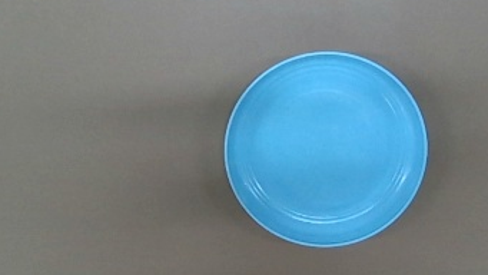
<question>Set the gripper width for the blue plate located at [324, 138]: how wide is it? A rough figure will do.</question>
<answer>About 196 millimeters</answer>
